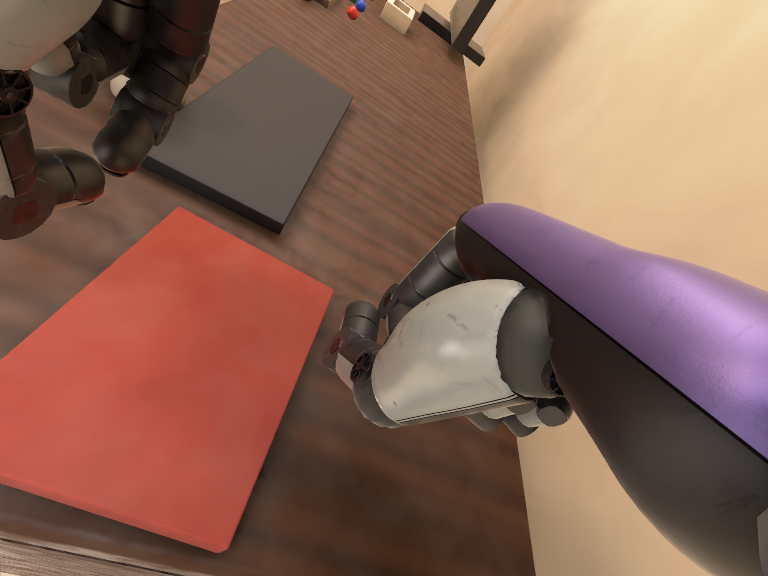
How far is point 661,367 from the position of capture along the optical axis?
3.16 inches

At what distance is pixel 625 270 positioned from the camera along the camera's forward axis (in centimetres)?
10.2

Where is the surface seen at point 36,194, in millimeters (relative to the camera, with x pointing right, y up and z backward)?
(-144, 39, -151)

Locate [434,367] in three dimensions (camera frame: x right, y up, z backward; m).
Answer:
(0.019, -0.030, -0.138)

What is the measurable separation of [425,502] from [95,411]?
0.25 m

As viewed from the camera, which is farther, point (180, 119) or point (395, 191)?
point (395, 191)

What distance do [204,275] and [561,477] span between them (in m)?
0.73

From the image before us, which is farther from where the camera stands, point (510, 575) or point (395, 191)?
point (395, 191)

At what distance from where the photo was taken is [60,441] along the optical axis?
19.7 centimetres

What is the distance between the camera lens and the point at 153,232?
299 millimetres

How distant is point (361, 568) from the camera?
256mm

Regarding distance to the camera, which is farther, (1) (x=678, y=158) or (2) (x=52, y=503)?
(1) (x=678, y=158)

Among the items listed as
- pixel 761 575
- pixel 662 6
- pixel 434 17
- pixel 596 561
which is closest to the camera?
pixel 761 575

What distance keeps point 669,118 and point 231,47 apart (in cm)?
94.7

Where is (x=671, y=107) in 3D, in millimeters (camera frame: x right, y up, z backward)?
(676, 424, -855)

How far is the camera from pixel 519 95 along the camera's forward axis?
1.71m

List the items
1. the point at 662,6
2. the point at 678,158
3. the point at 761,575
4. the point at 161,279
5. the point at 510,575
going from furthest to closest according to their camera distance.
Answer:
the point at 662,6
the point at 678,158
the point at 510,575
the point at 161,279
the point at 761,575

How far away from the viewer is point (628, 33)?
1145 mm

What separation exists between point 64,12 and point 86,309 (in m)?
0.20

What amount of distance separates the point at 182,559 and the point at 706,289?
0.28 meters

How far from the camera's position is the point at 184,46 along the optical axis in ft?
0.66

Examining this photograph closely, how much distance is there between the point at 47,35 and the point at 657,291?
0.18 metres

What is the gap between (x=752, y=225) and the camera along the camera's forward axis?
1.945ft
